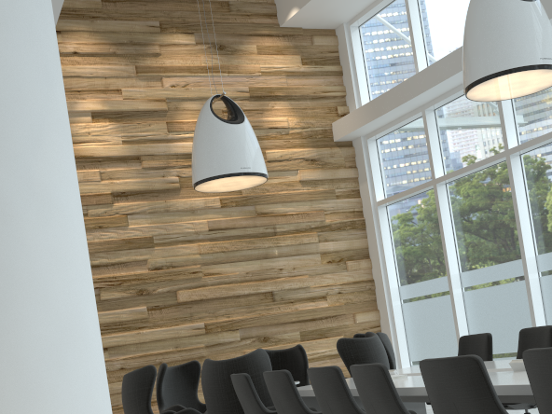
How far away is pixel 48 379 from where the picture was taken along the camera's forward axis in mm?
2864

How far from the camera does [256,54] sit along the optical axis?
13504 mm

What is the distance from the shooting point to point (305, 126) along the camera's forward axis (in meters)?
13.5

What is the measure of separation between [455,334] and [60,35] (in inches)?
280

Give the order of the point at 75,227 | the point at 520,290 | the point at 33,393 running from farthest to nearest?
the point at 520,290
the point at 75,227
the point at 33,393

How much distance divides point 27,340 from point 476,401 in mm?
2085

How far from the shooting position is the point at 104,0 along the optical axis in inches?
506

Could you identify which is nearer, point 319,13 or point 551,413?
point 551,413

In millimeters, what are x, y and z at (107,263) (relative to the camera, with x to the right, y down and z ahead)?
(-2386, 815, 12011)

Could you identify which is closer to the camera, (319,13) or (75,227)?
(75,227)

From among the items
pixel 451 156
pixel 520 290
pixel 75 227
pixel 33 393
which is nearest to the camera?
pixel 33 393

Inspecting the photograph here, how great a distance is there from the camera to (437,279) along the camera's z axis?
12.3m

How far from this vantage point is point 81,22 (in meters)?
12.6

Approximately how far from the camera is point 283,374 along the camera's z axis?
5.95 m

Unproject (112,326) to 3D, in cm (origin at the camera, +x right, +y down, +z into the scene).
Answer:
(-232, 171, 1186)

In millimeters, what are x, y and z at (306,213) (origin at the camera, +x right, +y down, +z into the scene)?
(481, 114, 13179)

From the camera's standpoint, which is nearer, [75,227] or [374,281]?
[75,227]

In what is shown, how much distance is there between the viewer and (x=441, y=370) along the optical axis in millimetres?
3953

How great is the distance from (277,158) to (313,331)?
2.76 meters

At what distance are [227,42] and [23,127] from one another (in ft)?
34.7

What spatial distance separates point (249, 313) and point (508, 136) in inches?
183

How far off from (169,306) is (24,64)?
9.32 metres

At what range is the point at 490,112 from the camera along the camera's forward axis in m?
11.1
